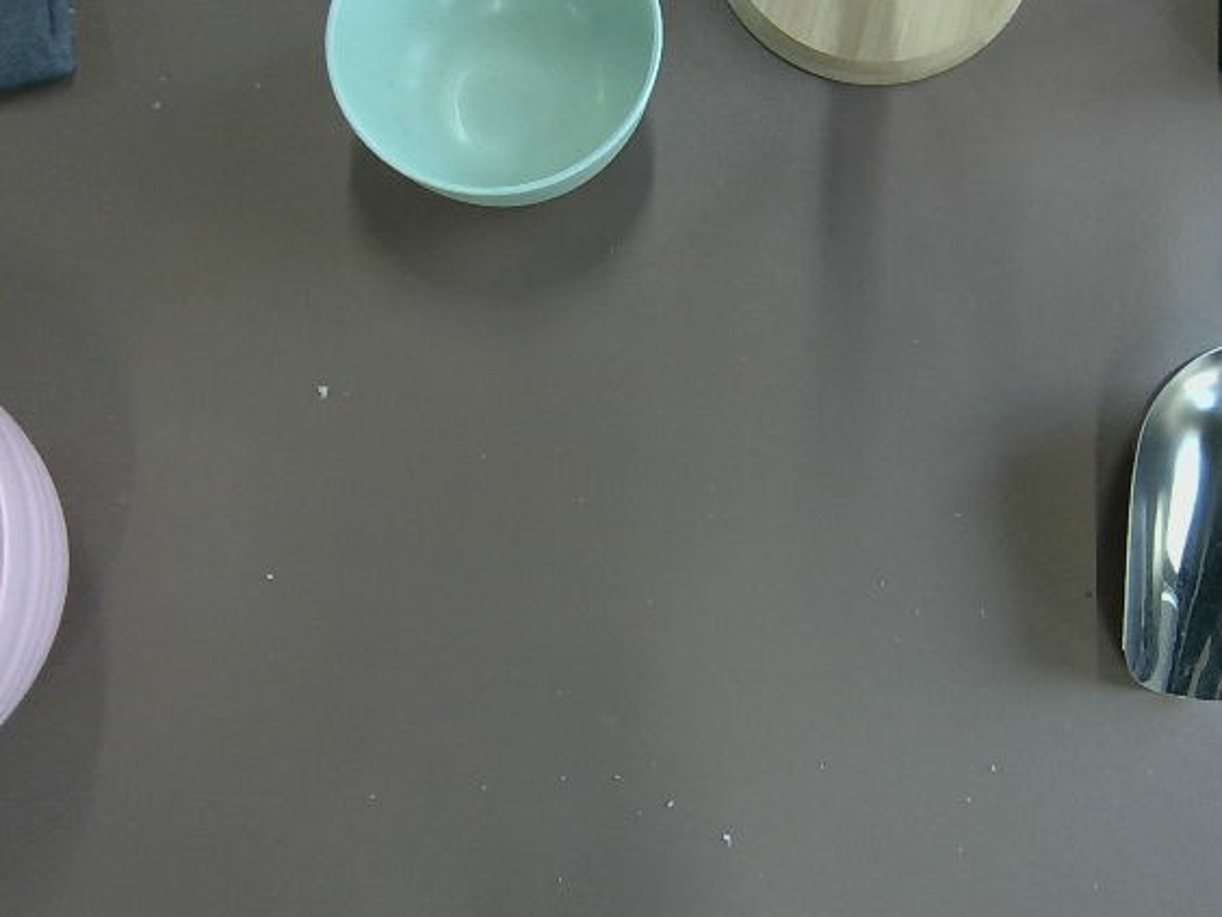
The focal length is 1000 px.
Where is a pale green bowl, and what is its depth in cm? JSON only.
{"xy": [492, 66], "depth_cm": 44.6}
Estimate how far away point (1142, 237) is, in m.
0.447
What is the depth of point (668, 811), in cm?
41.3
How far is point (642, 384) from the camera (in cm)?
43.8
